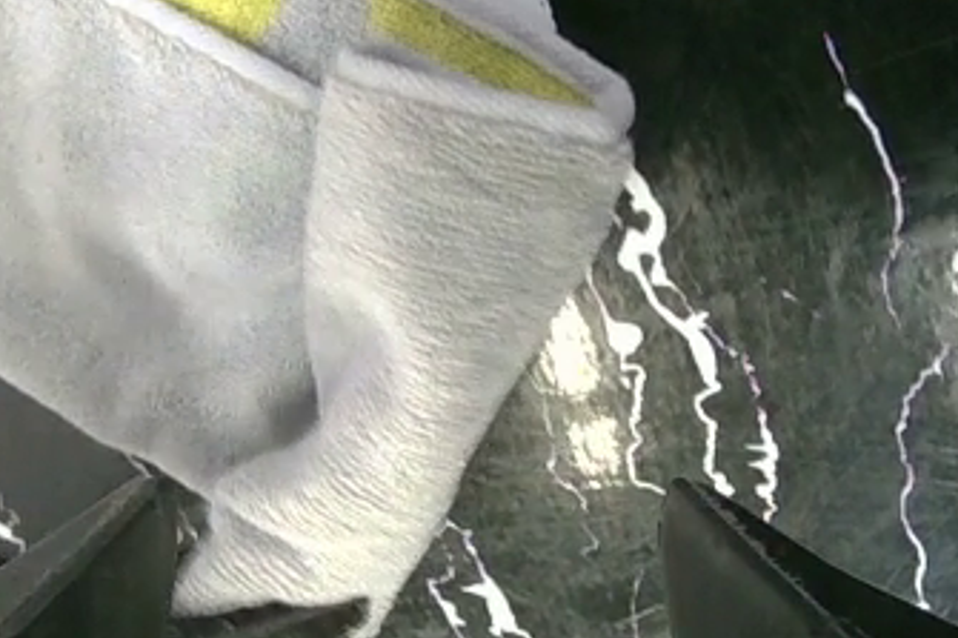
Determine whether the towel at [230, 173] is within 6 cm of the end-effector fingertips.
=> No.
